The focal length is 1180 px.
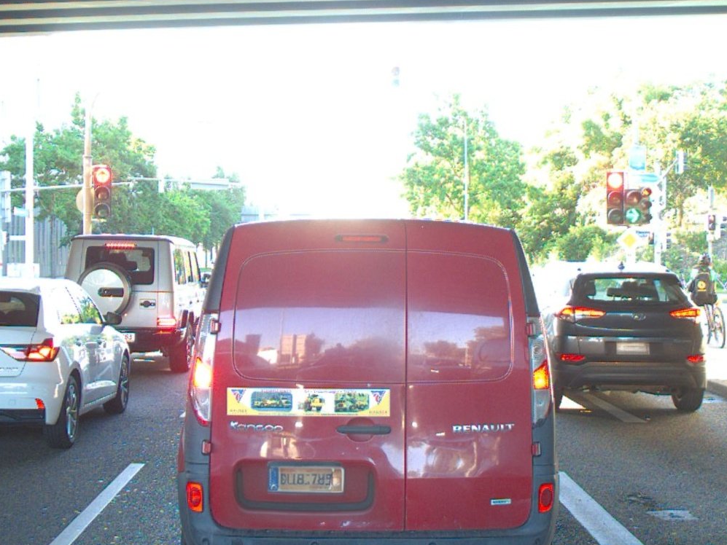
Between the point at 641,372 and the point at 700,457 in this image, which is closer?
the point at 700,457

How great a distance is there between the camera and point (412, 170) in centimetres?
7443

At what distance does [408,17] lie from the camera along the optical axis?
745 inches

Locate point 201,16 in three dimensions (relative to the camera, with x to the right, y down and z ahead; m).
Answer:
(-2.50, -3.78, 18.25)

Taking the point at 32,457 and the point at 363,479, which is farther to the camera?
the point at 32,457

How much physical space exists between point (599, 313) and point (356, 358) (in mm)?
8089

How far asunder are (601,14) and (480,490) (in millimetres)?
14655

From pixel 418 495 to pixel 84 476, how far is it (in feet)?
14.8

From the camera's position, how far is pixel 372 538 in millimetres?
5027

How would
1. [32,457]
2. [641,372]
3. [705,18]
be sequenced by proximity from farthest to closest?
[705,18]
[641,372]
[32,457]

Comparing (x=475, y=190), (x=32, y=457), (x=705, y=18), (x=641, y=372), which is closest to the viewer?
(x=32, y=457)

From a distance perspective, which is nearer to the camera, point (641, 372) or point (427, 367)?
point (427, 367)

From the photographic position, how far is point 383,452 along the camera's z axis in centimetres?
506

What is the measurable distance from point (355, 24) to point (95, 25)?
4.33 metres

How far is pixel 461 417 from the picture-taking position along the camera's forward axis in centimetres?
508

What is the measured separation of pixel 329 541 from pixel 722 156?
6783cm

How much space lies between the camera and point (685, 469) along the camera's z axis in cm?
939

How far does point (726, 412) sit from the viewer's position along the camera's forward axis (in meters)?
13.3

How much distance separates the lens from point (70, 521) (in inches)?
287

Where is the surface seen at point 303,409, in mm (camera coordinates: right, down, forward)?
(-255, 560, 5041)

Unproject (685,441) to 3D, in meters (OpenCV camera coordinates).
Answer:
(2.99, 1.50, 10.89)

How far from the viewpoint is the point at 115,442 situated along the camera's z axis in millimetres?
10618

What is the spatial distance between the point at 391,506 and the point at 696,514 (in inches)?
136
